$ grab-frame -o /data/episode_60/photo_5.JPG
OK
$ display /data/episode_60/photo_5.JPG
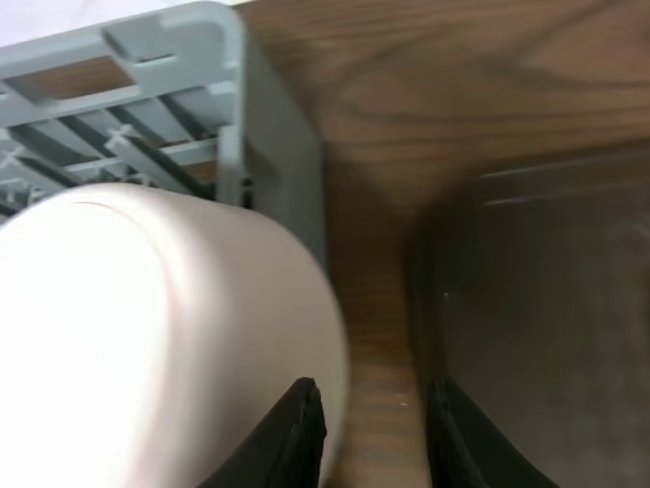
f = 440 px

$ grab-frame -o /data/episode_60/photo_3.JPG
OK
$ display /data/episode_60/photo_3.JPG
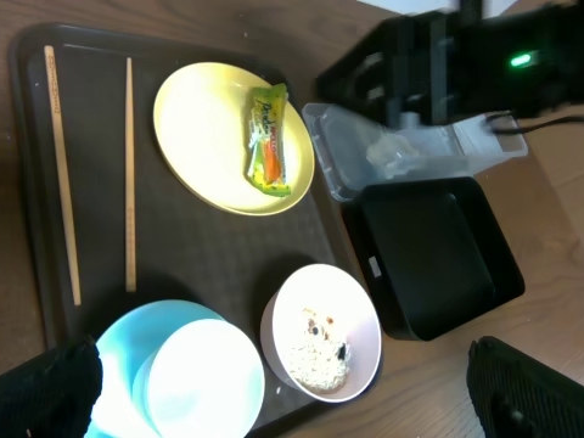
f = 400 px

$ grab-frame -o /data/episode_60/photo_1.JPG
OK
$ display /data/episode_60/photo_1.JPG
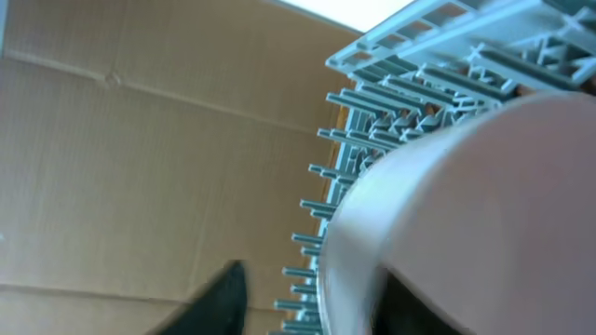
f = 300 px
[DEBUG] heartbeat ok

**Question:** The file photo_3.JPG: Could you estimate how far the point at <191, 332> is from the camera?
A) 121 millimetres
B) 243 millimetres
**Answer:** B

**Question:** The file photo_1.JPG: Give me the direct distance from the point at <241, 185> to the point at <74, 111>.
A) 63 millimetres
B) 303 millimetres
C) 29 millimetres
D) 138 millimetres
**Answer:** B

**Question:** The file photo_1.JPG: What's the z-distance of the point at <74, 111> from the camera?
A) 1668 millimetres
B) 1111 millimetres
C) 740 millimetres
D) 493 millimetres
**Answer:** D

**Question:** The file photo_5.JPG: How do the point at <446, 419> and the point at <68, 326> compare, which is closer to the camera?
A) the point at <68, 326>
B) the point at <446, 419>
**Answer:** B

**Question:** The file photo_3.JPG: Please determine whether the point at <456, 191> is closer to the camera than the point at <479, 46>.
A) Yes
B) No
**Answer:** B

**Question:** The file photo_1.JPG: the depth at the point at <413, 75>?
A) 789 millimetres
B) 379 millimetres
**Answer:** B

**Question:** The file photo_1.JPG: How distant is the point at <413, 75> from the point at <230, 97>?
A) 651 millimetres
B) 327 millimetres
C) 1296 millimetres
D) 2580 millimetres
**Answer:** B

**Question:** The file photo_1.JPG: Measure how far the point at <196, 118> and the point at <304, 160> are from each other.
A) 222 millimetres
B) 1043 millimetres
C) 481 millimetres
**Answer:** A

